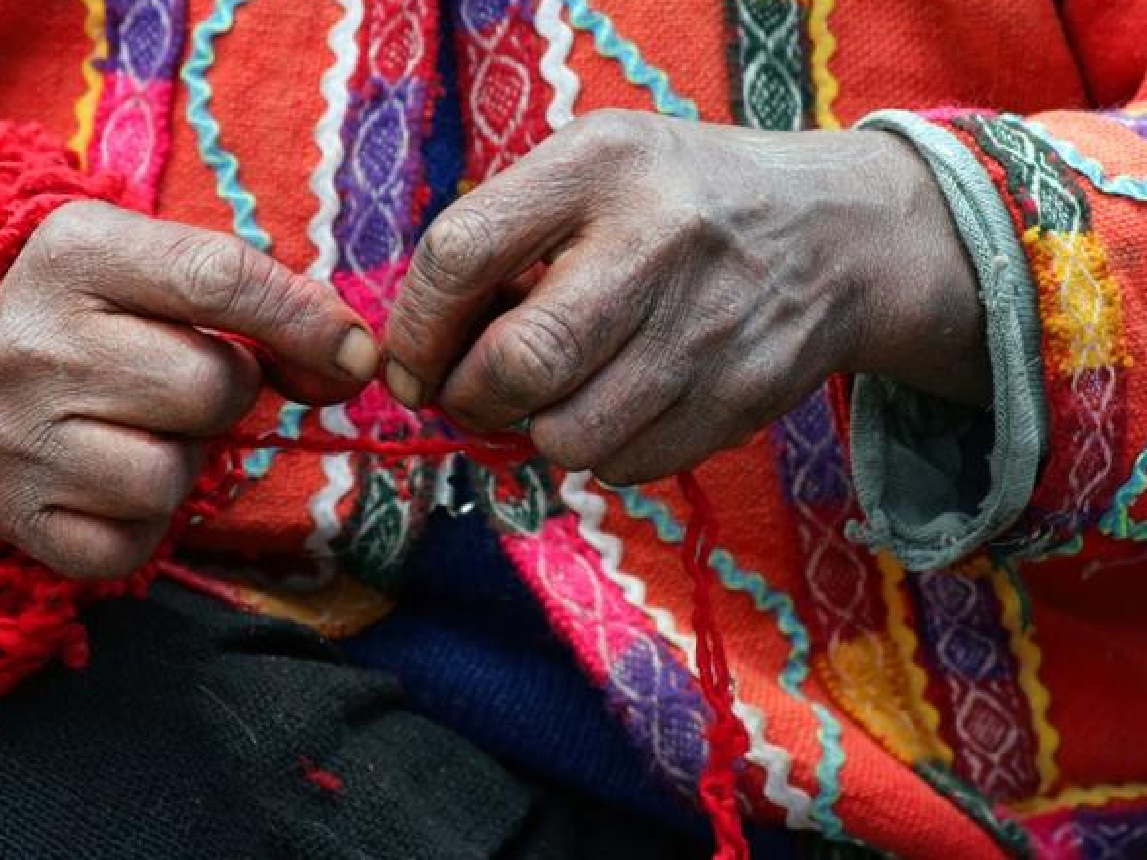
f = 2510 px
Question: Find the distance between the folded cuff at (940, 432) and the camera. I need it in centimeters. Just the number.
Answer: 68.7

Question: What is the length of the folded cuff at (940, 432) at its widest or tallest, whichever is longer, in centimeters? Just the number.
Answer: 11.0

